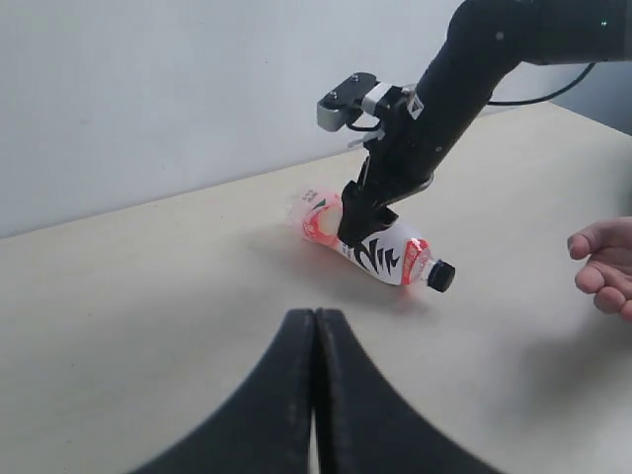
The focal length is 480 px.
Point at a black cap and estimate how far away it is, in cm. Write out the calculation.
Position in the image: (441, 274)
Edges: (435, 288), (447, 264)
Size in the image = √((447 − 435)² + (288 − 264)²) = 27 px
True size ≈ 2.8 cm
Distance from the camera = focal length × true size ÷ size in the image = 480 × 2.8 ÷ 27 = 49.8 cm
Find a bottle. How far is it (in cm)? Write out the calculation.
Position in the image: (393, 254)
Edges: (289, 200), (452, 281)
Size in the image = √((452 − 289)² + (281 − 200)²) = 182 px
True size ≈ 20.8 cm
Distance from the camera = focal length × true size ÷ size in the image = 480 × 20.8 ÷ 182 = 54.9 cm
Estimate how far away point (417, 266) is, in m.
0.50
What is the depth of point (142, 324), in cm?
48.2
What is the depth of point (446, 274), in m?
0.50
